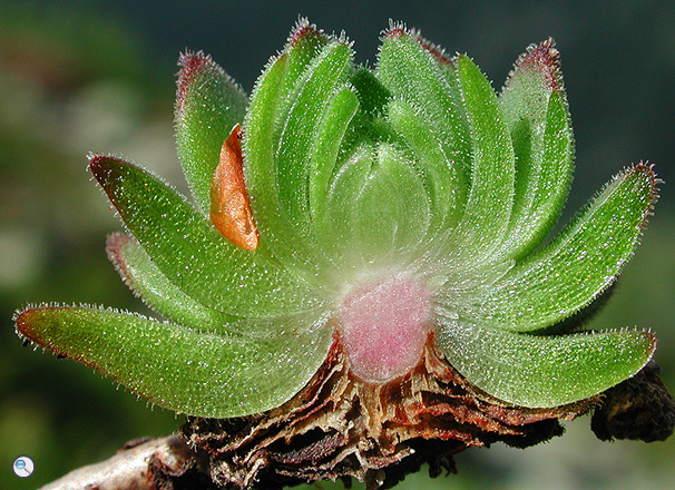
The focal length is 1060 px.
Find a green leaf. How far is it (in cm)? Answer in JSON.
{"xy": [186, 359], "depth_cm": 4.1}
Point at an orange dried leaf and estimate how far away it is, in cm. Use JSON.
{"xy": [232, 196], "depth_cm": 4.2}
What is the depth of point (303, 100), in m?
0.042
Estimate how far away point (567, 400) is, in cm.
4.1
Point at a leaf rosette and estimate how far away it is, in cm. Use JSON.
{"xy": [359, 236], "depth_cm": 4.2}
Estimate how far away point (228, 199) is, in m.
0.041
